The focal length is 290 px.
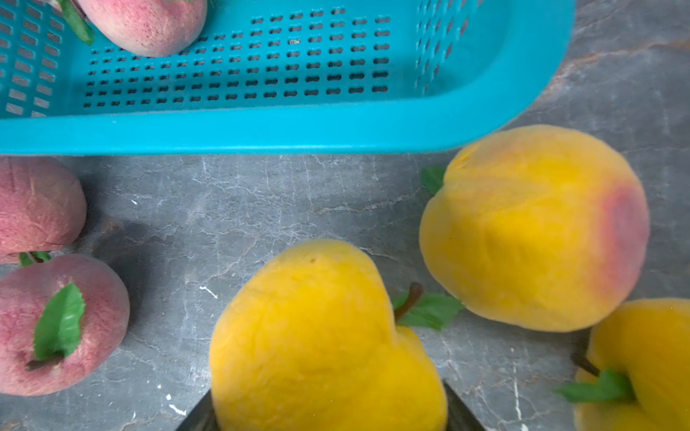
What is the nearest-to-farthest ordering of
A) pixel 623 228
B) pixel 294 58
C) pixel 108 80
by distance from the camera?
pixel 623 228 → pixel 294 58 → pixel 108 80

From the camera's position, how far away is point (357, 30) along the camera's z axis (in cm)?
18.8

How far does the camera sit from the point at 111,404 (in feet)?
0.660

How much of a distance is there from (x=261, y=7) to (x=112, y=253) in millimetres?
207

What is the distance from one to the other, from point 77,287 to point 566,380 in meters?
0.267

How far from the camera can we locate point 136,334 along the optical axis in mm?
203

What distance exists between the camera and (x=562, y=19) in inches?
2.73

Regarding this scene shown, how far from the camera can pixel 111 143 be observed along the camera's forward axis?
0.092m

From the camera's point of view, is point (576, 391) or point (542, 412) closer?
point (576, 391)

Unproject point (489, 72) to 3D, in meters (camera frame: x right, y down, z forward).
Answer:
(0.035, -0.033, 0.072)

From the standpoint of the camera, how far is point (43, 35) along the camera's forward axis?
0.213 meters

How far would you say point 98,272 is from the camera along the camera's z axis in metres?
0.174

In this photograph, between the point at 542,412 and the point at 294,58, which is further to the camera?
the point at 294,58

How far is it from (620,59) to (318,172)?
0.179 m

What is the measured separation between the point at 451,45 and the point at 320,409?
125mm

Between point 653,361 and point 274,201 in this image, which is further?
point 274,201

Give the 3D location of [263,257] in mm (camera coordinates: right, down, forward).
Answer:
(-55, 25, 190)

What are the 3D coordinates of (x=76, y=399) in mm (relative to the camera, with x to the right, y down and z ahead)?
(-197, 126, 207)

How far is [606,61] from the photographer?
16.4 centimetres

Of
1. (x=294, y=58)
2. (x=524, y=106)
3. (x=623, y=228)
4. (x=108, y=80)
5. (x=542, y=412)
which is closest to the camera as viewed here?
(x=524, y=106)

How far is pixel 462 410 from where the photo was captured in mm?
79

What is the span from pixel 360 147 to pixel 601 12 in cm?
19.0
